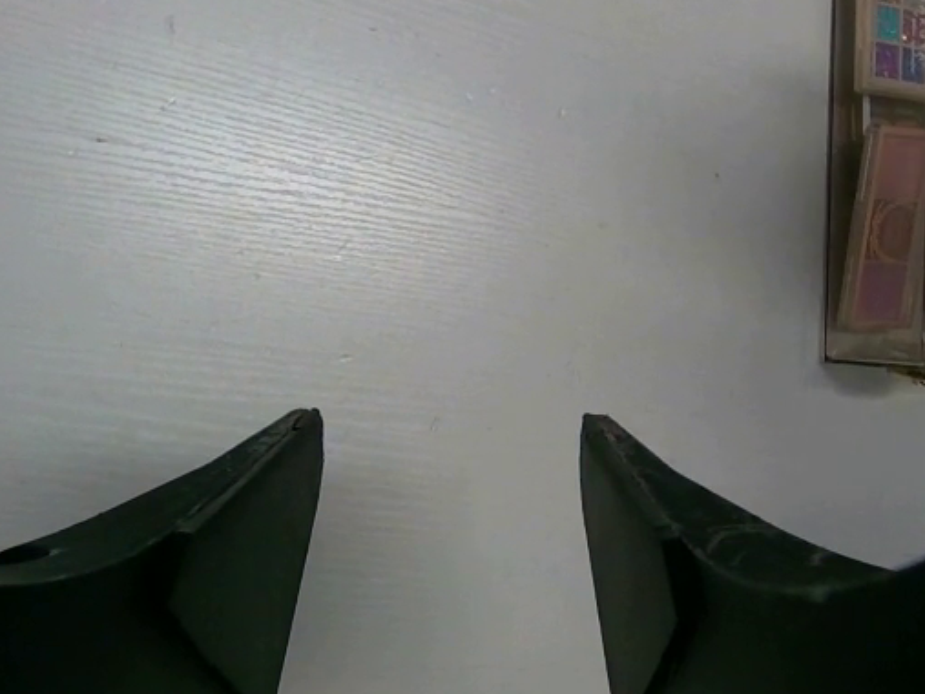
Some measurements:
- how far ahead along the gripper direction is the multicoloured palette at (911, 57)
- Approx. 272 mm
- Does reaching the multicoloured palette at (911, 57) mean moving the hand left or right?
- Right
